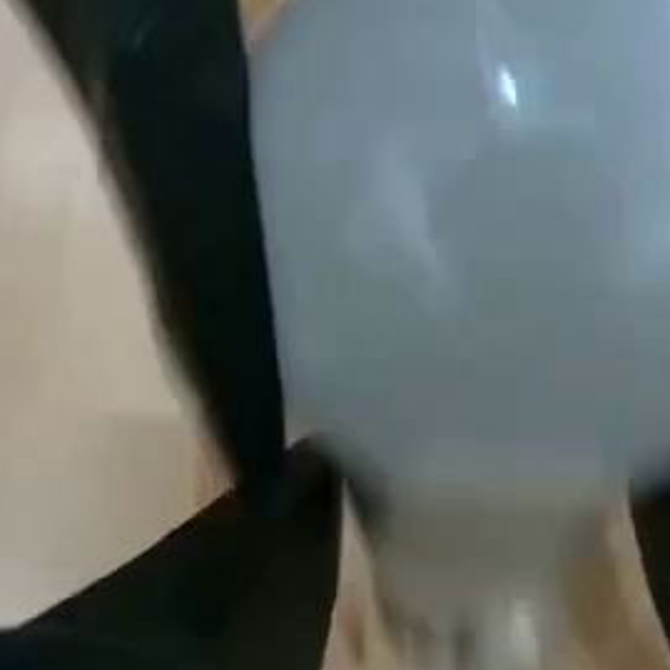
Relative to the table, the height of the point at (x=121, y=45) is 18.4 centimetres.
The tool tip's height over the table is 13.3 centimetres.
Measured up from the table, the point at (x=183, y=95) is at 18.2 centimetres.
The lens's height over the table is 23.2 centimetres.
